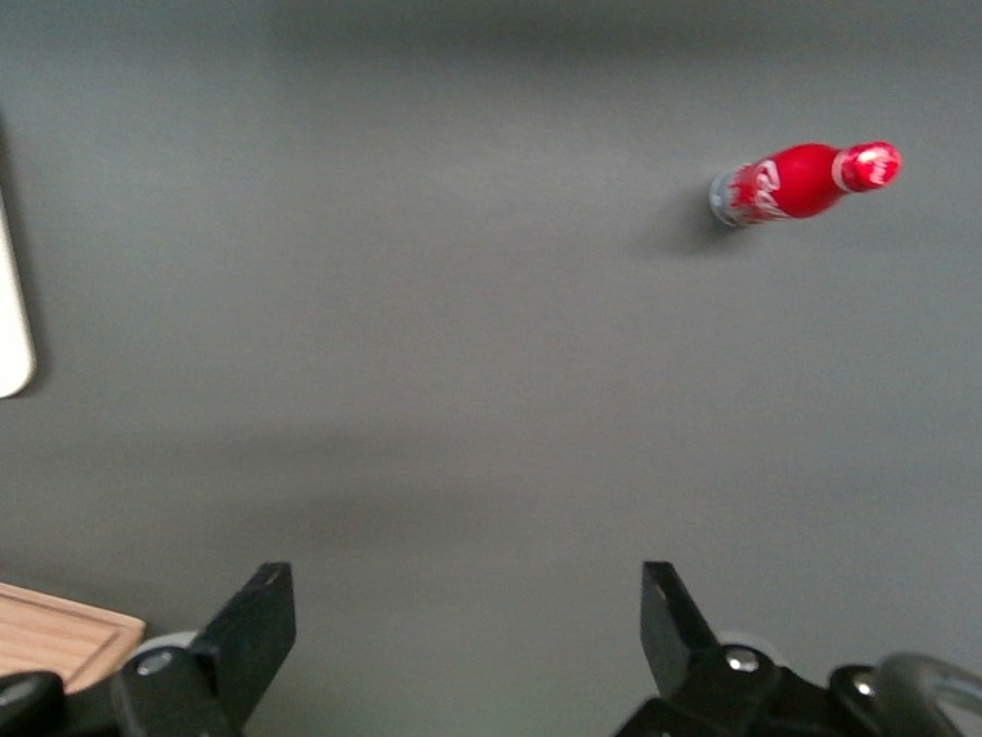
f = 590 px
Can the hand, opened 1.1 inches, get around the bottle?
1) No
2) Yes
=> 1
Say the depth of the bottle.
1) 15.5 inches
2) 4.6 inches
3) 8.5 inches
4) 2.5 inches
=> 1
